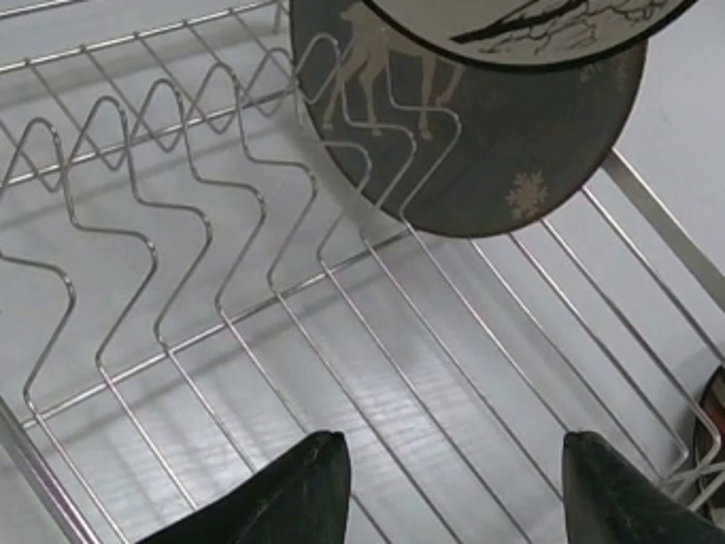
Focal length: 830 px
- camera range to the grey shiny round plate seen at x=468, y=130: 41.3 centimeters
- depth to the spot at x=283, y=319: 43.8 centimeters
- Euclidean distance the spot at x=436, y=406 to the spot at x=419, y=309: 6.0 centimeters
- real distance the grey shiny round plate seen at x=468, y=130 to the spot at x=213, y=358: 16.7 centimeters
